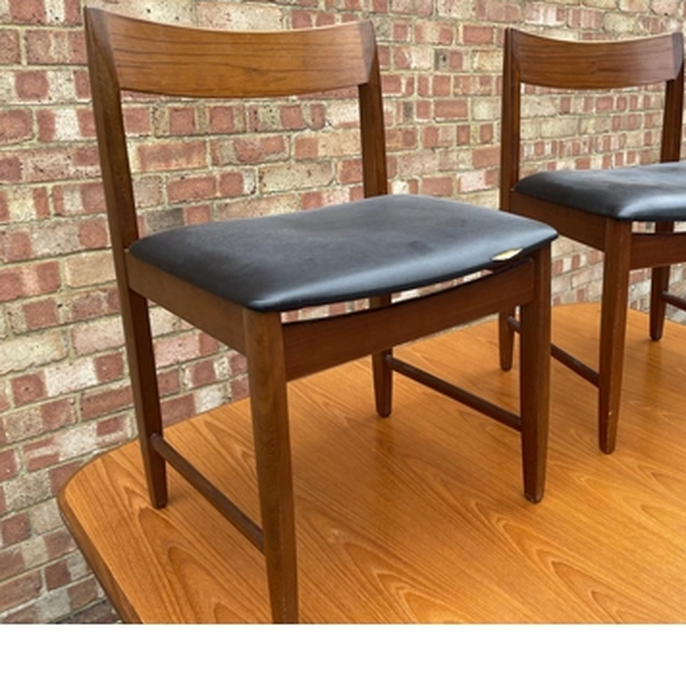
The z-distance from the camera to the teak dining table at x=471, y=501 is 1.6 meters.
The chair leg at x=272, y=457 has a depth from the camera of 1.3 meters.
Depth-wise, of the padded seat cushion at x=342, y=249 and the wooden chair backrest at x=224, y=81, the nearer is the padded seat cushion.
The segment joining the chair leg at x=272, y=457 and the teak dining table at x=471, y=501 has a length of 0.4 meters.
The distance separating the wooden chair backrest at x=224, y=81 and the spot at x=326, y=457 is roughly 0.6 meters.
